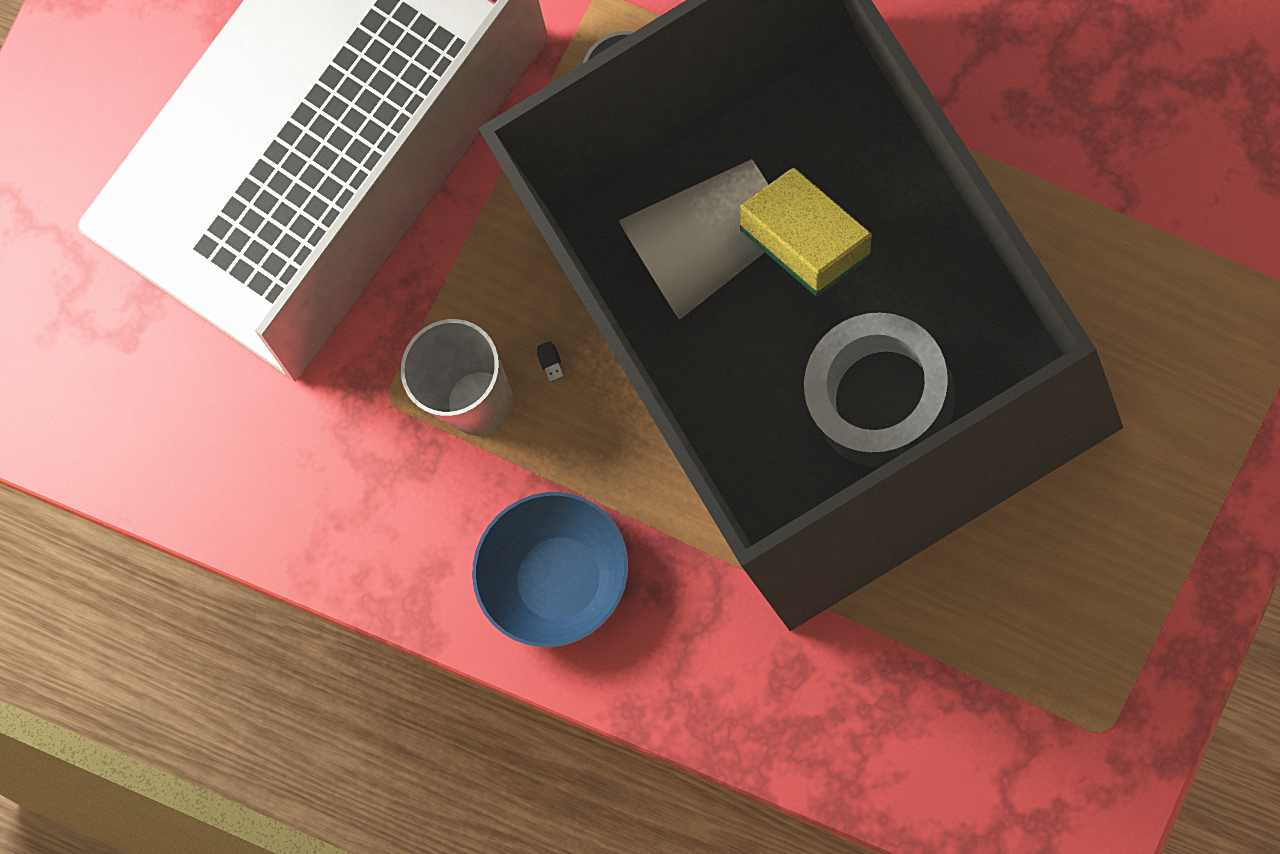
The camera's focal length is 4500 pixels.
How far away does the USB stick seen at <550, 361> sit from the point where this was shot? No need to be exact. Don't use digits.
twelve feet
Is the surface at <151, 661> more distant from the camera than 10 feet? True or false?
true
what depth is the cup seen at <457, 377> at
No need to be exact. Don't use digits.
twelve feet
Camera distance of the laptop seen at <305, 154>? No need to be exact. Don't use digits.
twelve feet
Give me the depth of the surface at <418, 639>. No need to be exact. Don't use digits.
twelve feet
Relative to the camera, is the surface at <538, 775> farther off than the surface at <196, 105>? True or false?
true
